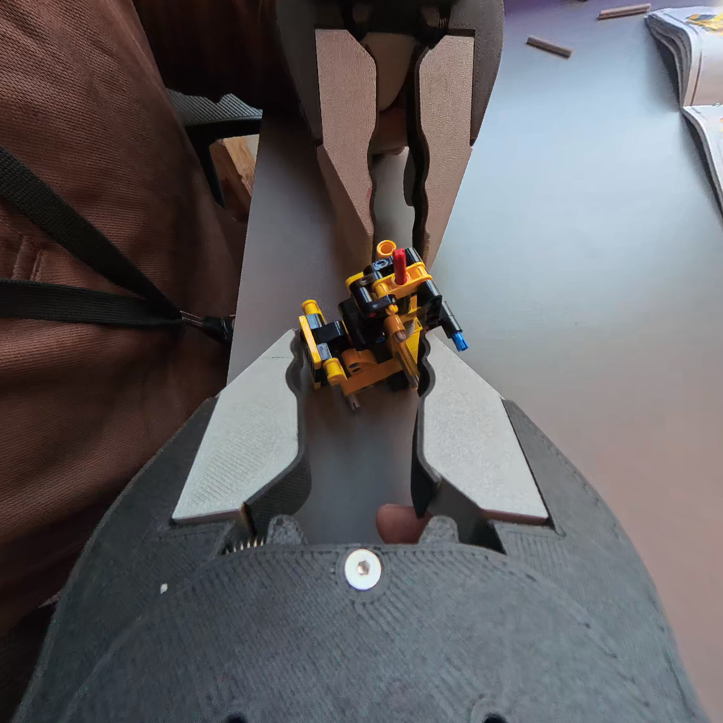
- I want to know how far the yellow-and-black lego assembly at 375,332 is from the camera.
- 13.5cm
- I'd like the distance from the camera to the brown garment at 78,391.
- 15.0cm
- What is the depth value of point 9,712?
- 16.2cm
- Estimate the distance between the camera and point 426,408.
- 8.9cm
- Checking: how far is point 57,121 from my camera right now?
- 14.4cm
- Distance of the yellow-and-black lego assembly at 375,332 relative to the brown garment at 78,391?
- 15.0cm
- Do you think point 610,265 or point 354,31 is closer to the camera?
- point 354,31
